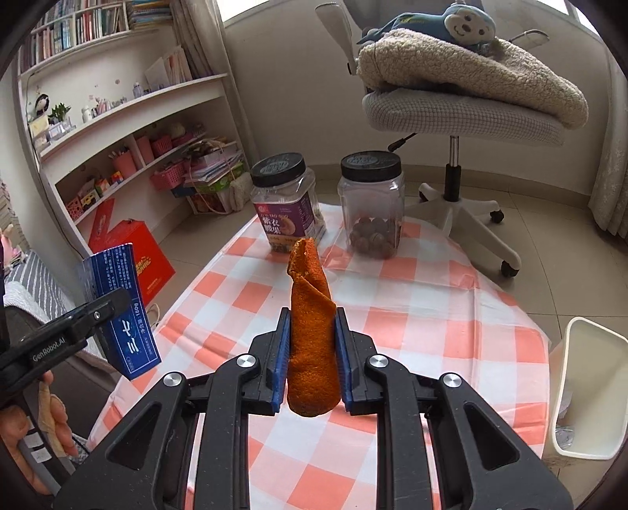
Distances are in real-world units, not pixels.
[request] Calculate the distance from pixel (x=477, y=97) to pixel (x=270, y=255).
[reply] approximately 50.3 centimeters
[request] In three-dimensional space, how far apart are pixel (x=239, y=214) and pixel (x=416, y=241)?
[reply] approximately 103.0 centimeters
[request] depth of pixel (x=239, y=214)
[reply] approximately 123.8 centimeters
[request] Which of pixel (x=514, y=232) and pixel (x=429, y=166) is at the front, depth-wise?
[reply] pixel (x=514, y=232)
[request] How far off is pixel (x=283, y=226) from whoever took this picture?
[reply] approximately 41.3 centimeters
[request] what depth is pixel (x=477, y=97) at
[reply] approximately 28.7 centimeters
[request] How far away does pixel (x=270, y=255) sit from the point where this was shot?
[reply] approximately 46.6 centimeters
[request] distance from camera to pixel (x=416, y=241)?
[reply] approximately 41.3 centimeters
